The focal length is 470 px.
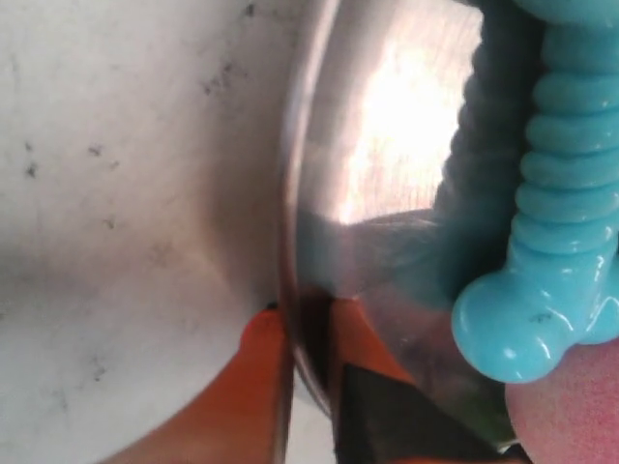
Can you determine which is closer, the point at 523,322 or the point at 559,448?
the point at 523,322

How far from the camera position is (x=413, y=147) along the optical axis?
0.111 metres

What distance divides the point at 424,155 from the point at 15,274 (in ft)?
0.292

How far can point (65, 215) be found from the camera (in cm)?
8.9

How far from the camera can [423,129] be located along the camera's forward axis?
0.110m

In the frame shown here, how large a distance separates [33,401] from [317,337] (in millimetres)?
62

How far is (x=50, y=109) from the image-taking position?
0.264 ft

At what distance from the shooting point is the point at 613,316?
0.119 meters

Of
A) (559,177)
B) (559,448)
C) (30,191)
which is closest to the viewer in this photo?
(30,191)

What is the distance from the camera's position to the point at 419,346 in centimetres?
13.6

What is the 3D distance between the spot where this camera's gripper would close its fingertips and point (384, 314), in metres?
0.020

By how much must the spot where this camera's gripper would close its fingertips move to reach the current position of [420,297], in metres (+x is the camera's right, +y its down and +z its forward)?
(0.029, -0.008, 0.010)

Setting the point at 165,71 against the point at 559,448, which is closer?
the point at 165,71

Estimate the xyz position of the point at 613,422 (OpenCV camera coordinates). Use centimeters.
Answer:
(8.5, 5.9, 13.3)

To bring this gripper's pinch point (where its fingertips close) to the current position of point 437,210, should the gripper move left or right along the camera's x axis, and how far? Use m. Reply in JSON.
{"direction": "right", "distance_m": 0.031}

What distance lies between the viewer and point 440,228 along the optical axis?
0.407ft

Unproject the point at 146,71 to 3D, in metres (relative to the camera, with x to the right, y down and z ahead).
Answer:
(-0.029, -0.025, 0.085)

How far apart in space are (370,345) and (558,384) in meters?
0.076

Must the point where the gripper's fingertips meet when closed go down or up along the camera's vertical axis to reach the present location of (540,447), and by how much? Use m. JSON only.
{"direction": "down", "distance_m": 0.036}

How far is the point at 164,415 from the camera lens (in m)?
0.120

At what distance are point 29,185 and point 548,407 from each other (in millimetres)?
143

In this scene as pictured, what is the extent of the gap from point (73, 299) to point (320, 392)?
0.059 m

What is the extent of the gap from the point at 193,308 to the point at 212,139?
40 millimetres

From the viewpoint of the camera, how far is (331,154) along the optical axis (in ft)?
0.334

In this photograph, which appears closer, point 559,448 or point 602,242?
point 602,242

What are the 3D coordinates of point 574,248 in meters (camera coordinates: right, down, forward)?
(0.060, 0.009, 0.108)

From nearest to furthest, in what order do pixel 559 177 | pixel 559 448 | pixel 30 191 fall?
pixel 30 191, pixel 559 177, pixel 559 448
